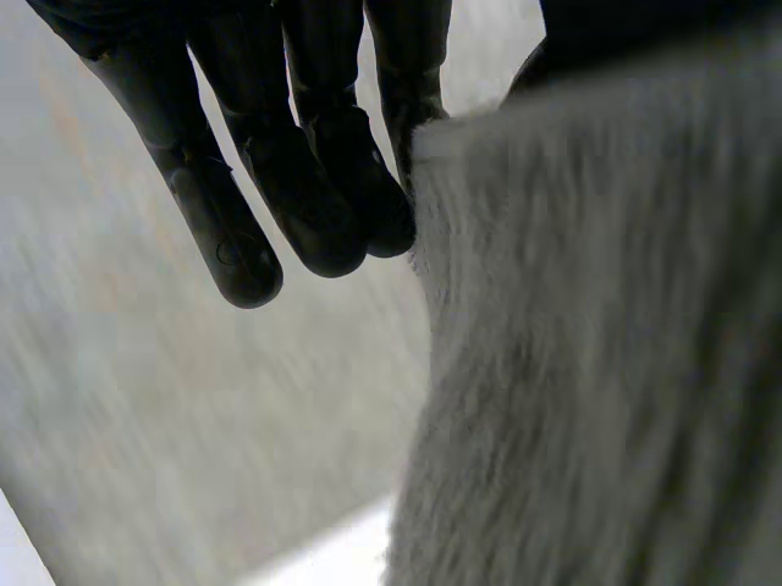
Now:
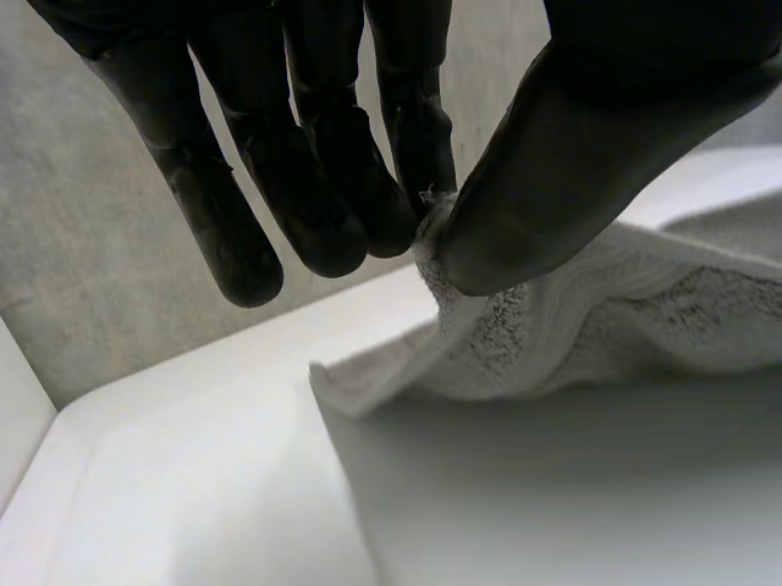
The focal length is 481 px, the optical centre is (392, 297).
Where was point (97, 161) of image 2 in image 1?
[149, 398]
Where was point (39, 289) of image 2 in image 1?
[94, 540]
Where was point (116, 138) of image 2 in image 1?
[167, 372]
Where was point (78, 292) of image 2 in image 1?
[134, 536]
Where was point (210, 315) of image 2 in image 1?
[271, 539]
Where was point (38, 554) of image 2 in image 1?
out of view
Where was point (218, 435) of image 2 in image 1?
out of view
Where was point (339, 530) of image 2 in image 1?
out of view
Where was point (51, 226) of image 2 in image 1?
[107, 471]
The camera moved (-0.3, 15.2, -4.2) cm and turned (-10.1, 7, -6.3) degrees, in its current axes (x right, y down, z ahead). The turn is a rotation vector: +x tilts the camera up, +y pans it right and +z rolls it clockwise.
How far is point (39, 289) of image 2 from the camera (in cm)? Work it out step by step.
Same point in image 1: (94, 540)
Lens distortion: small
With the camera's turn undone = (94, 540) rotated by (10.1, -7, 6.3) degrees = (8, 421)
Parallax in y = 421 - 289 = 132 px
Pixels from centre = 421 - 297 = 124 px
Depth = (focal length * move down - pixels from centre * move ahead) / parallax = (481 * 15.2 - 124 * (-4.2)) / 132 = (7311.2 - (-520.8)) / 132 = 7832 / 132 = 59.3 cm
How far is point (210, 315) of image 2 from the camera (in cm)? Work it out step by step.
Same point in image 1: (271, 539)
Lens distortion: small
With the camera's turn undone = (271, 539) rotated by (10.1, -7, 6.3) degrees = (196, 431)
Parallax in y = 431 - 315 = 116 px
Pixels from centre = 431 - 297 = 134 px
Depth = (focal length * move down - pixels from centre * move ahead) / parallax = (481 * 15.2 - 134 * (-4.2)) / 116 = (7311.2 - (-562.8)) / 116 = 7874 / 116 = 67.9 cm
